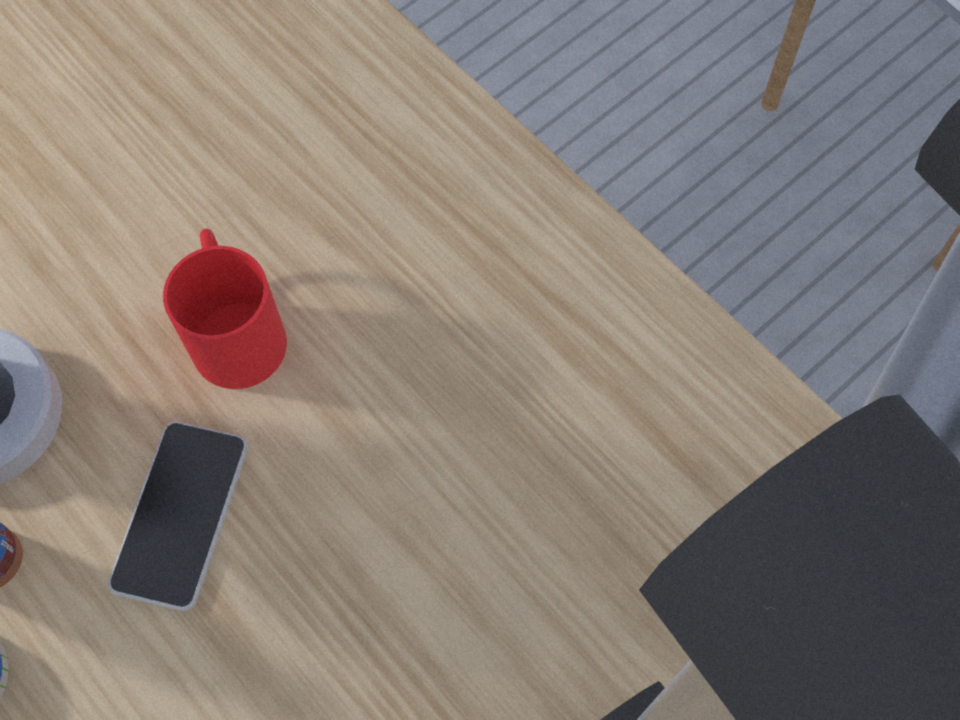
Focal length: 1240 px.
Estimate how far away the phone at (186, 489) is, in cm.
95.0
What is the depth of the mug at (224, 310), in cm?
100.1
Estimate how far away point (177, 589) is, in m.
0.928
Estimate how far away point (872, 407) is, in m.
0.358
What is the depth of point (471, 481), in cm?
96.9
